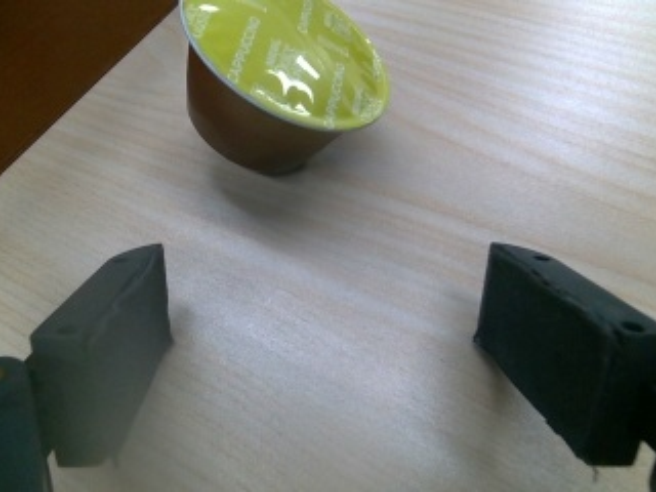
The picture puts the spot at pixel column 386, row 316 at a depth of 0.110 meters.
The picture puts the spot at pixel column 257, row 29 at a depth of 0.095 meters.
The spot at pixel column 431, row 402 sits 0.101 meters from the camera.
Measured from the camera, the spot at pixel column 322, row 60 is 0.103 meters away.
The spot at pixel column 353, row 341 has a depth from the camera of 0.106 meters.
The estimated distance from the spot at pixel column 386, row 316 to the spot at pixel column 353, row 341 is 0.010 meters.
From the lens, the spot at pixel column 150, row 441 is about 0.091 meters away.
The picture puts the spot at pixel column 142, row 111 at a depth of 0.135 meters.
